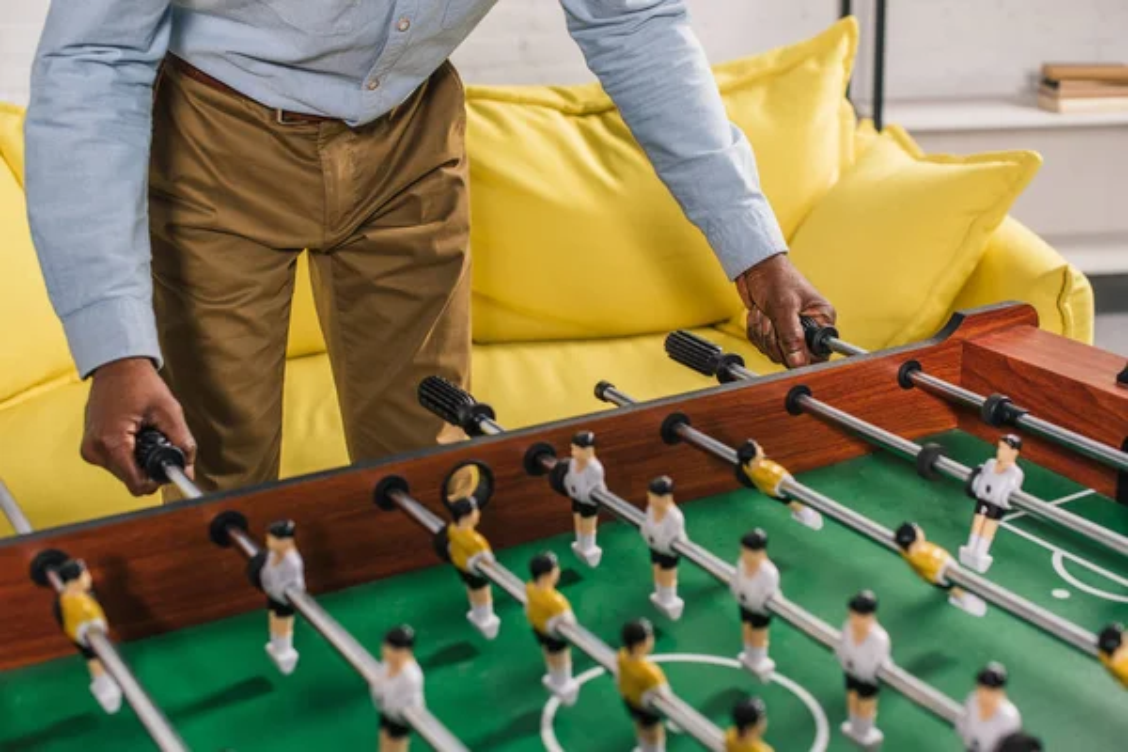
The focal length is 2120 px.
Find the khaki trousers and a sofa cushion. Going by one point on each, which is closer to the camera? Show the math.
Khaki trousers: at (356, 264), depth ≈ 250.1 cm
Sofa cushion: at (617, 207), depth ≈ 331.3 cm
Depths: 250.1 < 331.3
Closer to the camera: khaki trousers
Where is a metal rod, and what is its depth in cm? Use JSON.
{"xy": [888, 538], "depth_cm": 179.0}
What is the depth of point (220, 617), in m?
1.818
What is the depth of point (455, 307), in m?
2.593
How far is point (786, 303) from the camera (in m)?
2.345
